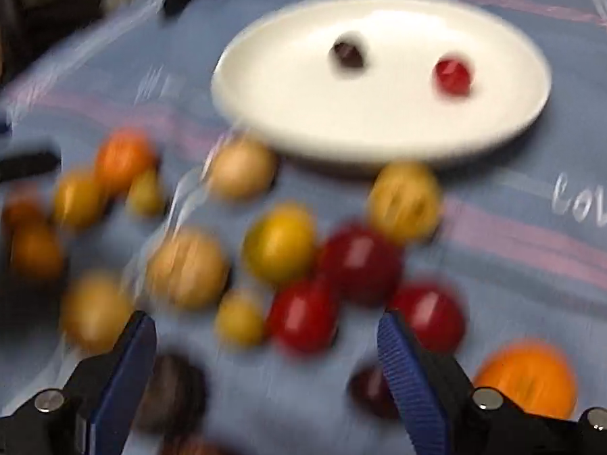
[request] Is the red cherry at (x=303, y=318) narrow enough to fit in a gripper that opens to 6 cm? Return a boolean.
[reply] True
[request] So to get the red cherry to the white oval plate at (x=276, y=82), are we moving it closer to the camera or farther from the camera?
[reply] farther
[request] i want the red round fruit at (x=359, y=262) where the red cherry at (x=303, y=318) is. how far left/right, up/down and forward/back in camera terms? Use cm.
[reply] left 2.5 / down 2.3 / back 0.2
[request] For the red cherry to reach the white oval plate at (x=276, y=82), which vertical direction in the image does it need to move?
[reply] up
